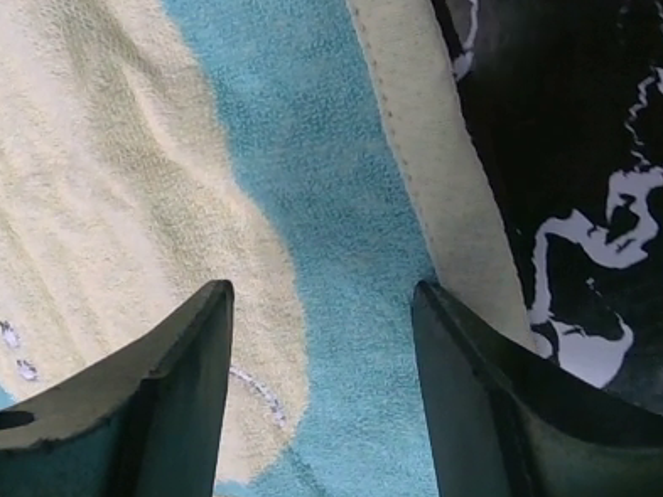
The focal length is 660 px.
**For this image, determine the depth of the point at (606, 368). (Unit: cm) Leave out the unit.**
13.9

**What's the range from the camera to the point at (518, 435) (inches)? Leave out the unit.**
2.9

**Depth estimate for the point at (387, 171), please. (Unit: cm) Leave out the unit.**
14.0

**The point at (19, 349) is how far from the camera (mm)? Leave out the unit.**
246

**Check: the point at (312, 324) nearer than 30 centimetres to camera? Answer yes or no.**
Yes.

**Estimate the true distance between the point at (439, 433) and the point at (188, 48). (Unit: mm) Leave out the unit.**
100

